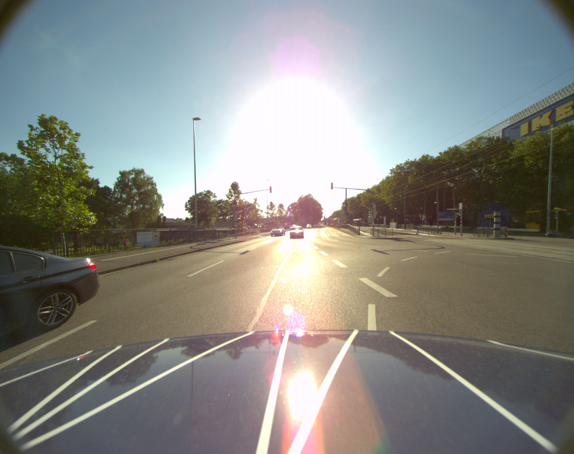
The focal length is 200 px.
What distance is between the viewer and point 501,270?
689 centimetres

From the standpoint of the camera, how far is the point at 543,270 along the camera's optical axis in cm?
672

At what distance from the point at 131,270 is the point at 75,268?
5.11 metres

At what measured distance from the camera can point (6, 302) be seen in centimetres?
267

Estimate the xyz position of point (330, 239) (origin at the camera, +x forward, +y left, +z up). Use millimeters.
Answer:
(21515, -4544, -1151)

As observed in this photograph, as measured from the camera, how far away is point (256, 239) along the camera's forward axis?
24.6 meters

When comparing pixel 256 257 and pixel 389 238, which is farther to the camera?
pixel 389 238

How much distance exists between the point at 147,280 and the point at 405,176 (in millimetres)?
64914

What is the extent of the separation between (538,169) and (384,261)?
41.5m

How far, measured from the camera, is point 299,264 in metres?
8.79

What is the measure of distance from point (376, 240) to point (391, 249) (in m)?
6.43

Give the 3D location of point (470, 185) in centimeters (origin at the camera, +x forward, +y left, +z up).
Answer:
(4168, -3763, 904)

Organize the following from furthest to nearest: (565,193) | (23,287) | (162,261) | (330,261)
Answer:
(565,193), (162,261), (330,261), (23,287)

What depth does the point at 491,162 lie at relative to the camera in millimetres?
43026

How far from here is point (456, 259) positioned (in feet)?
29.9

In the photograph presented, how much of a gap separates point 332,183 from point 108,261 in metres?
21.5

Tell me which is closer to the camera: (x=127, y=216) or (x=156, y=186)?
(x=127, y=216)

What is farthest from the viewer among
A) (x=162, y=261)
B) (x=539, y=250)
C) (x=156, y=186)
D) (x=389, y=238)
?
(x=156, y=186)

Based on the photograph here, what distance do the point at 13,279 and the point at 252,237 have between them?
24805 millimetres

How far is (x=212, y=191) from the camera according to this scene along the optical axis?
224ft

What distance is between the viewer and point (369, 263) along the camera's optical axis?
8.80 m

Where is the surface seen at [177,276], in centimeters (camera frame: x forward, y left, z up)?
(701, 386, -165)

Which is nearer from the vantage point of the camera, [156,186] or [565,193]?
[565,193]
